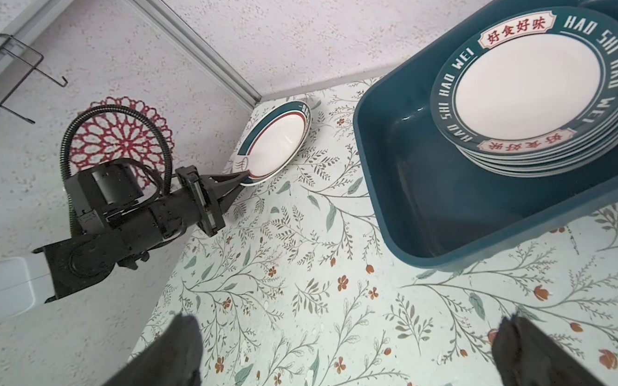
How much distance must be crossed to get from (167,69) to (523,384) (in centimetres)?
76.2

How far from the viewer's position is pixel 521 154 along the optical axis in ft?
0.81

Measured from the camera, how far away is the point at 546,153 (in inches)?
9.33

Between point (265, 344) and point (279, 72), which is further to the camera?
point (279, 72)

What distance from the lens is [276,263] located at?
0.48 meters

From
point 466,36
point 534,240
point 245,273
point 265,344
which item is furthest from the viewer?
point 245,273

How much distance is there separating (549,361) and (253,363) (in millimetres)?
408

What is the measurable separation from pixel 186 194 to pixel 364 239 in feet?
0.92

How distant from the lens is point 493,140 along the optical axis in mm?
276

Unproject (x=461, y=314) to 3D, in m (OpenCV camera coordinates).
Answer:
(0.145, 0.106, 0.287)

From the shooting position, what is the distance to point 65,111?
1.914 ft

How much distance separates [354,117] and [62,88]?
0.51 m

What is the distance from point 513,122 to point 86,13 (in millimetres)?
706

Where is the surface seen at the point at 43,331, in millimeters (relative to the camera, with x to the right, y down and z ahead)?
(-415, 201, 596)

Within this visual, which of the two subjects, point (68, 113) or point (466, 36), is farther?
point (68, 113)

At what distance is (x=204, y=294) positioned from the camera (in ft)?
1.83

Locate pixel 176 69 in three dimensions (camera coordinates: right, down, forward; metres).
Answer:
(-0.280, -0.253, 0.701)

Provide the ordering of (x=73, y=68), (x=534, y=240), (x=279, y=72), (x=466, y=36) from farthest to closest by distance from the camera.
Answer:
1. (x=279, y=72)
2. (x=73, y=68)
3. (x=466, y=36)
4. (x=534, y=240)

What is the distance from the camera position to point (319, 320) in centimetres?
38.8

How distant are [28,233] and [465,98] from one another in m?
0.68

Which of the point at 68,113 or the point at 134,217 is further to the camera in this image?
the point at 68,113

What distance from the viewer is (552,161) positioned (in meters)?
0.24

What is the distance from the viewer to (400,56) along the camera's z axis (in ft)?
1.69
